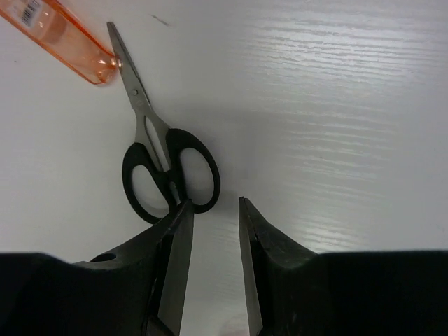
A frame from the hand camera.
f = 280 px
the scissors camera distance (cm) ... 16.0
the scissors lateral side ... left
